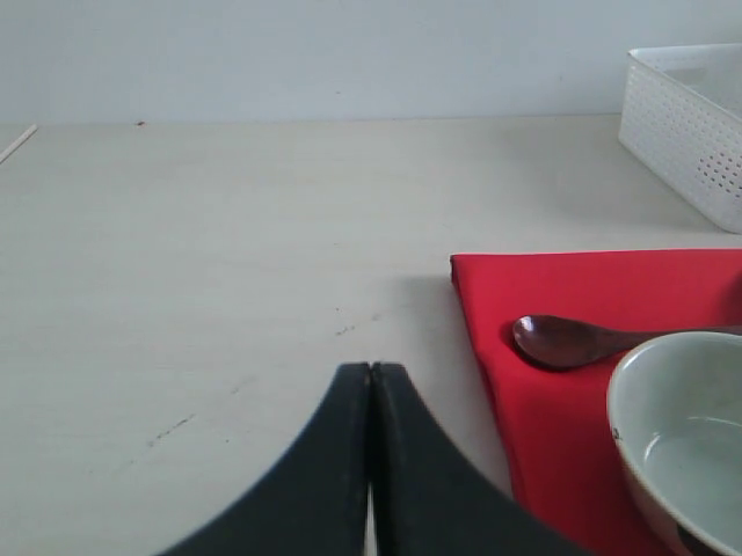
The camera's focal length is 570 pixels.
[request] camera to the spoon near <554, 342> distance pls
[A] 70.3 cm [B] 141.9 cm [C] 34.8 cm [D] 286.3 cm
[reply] [C]
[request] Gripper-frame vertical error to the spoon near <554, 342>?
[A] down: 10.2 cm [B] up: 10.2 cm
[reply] [A]
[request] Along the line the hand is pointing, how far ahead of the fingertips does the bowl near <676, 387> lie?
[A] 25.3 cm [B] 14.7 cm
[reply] [B]
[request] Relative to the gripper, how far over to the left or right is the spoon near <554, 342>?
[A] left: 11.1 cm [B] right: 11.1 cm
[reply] [B]
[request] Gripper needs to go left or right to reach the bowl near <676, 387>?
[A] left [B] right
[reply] [B]
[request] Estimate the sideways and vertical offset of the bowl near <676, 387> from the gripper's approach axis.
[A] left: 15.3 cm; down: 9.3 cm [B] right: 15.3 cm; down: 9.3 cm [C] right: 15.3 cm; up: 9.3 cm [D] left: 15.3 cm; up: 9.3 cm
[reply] [B]
